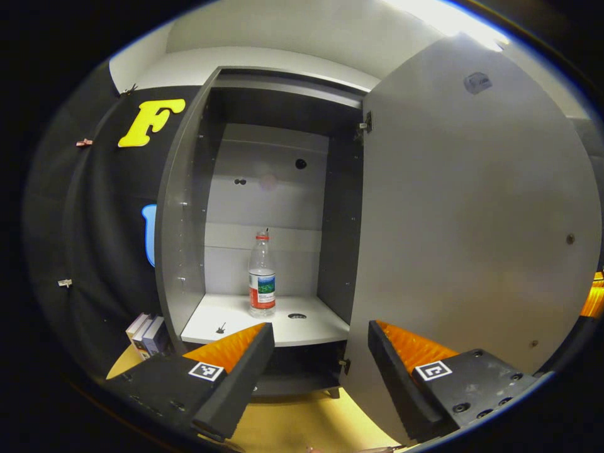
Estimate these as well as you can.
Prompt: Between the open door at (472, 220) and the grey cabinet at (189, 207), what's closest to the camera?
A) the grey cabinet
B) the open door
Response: B

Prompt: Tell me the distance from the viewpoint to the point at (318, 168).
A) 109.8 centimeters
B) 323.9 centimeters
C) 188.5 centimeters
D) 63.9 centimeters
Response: D

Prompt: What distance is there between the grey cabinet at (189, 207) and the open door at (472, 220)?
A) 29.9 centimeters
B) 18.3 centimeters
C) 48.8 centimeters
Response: C

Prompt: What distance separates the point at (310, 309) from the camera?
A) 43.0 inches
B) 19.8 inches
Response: B

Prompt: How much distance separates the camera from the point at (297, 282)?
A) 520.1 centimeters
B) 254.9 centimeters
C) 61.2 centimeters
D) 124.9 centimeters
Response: C

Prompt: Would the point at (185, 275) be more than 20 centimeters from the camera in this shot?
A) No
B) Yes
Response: B

